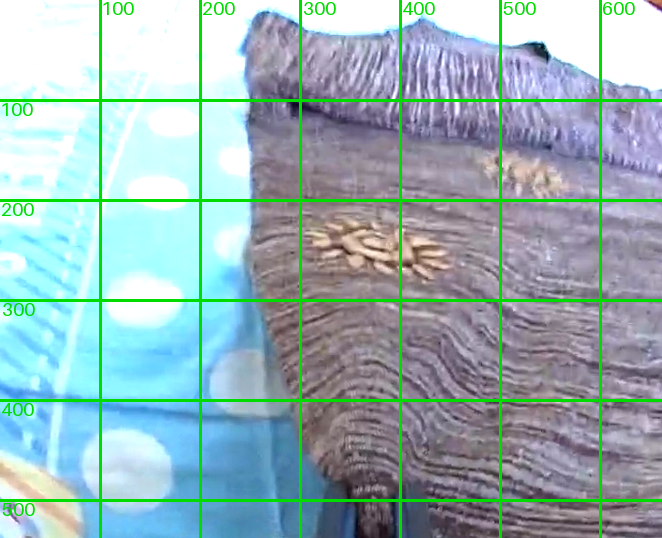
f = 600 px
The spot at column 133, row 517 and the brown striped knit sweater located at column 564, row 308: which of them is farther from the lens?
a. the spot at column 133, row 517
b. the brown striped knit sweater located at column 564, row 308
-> b
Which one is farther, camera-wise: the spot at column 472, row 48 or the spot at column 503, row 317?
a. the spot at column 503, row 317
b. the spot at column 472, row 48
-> b
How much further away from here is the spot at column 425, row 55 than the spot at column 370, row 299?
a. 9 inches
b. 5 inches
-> a
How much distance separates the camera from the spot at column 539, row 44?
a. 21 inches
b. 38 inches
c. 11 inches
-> a
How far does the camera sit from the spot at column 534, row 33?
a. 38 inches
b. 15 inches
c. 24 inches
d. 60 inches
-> c
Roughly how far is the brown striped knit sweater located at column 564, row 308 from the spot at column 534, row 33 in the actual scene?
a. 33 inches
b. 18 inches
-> b
